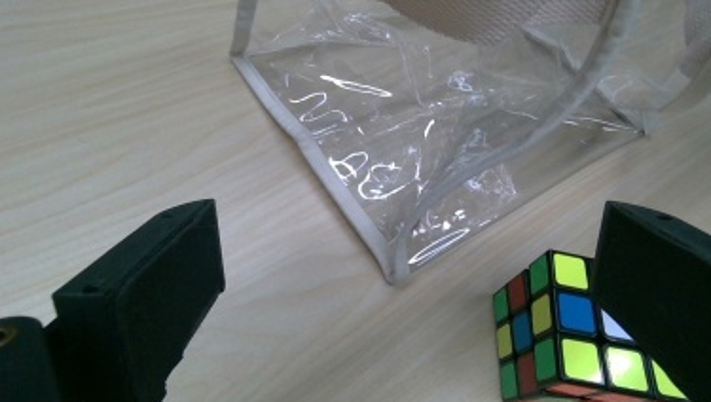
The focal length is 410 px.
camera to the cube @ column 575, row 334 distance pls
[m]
Approx. 0.161 metres.
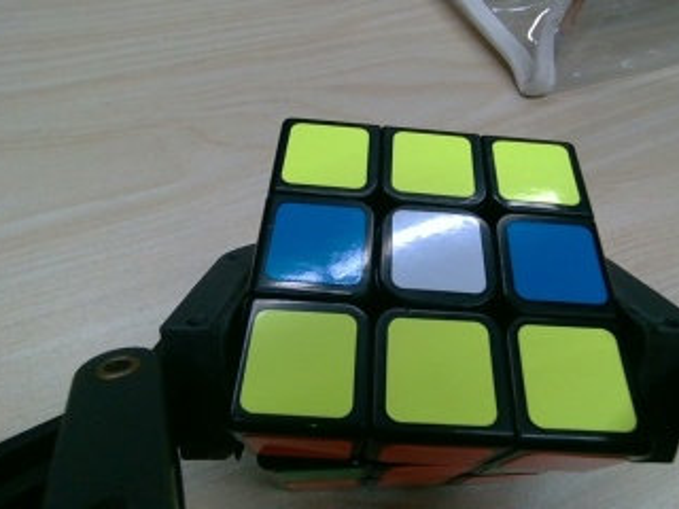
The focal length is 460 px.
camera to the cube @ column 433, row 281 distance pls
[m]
Approx. 0.066 metres.
